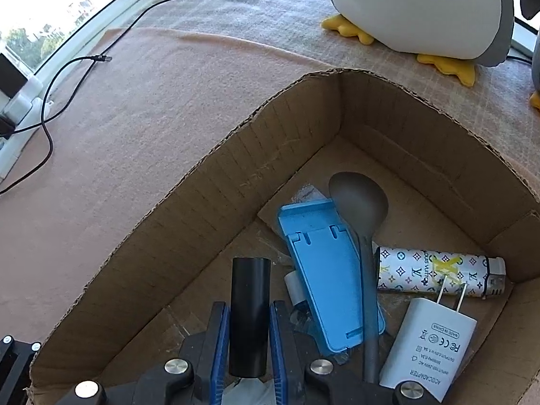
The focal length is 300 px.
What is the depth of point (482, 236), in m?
0.13
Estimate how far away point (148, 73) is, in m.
0.27
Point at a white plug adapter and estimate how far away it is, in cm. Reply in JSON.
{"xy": [433, 336], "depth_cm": 10.9}
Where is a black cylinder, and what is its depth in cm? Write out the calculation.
Location: (251, 274)
Edge pixels: (246, 377), (252, 257)
Apparent span = sqrt((252 - 246)^2 + (377 - 257)^2) = 120 px
Physical span: about 5.3 cm
Distance = focal length * physical span / apparent span = 300 * 5.3 / 120 = 13.2 cm
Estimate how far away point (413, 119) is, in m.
0.12
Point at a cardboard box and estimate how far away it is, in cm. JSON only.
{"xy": [455, 196], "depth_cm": 13.3}
